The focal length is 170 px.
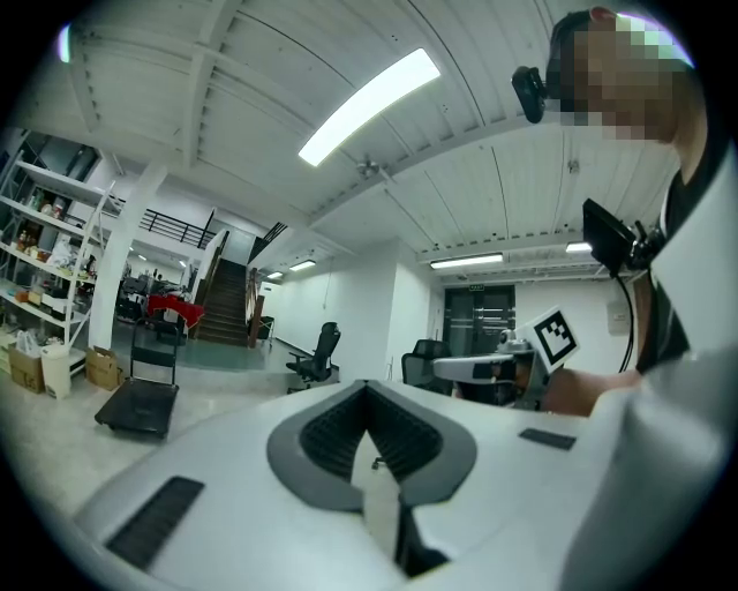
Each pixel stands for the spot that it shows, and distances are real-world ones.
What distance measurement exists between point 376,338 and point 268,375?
176.2 cm

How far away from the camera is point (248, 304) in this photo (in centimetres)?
471.0

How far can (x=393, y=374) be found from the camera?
2.696 m

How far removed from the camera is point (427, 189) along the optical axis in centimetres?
182.5

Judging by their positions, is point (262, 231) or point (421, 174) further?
point (262, 231)

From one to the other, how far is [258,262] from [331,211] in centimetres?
400.3

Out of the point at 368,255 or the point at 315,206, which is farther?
the point at 368,255

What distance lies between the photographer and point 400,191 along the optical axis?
1.930 metres

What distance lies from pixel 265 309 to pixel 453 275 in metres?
6.203

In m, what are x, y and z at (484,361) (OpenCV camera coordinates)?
(0.144, 0.081, 0.179)

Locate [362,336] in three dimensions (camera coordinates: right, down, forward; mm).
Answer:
(-58, 727, 2985)

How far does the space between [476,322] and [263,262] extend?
6190 mm

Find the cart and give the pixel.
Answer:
(138, 403)

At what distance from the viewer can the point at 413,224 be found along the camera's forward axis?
255.2 centimetres

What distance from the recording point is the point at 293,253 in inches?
172.45

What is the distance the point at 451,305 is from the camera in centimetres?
457.7

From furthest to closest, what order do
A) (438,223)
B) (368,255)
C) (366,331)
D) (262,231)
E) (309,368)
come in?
1. (262,231)
2. (368,255)
3. (366,331)
4. (438,223)
5. (309,368)

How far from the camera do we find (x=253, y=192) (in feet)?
6.607
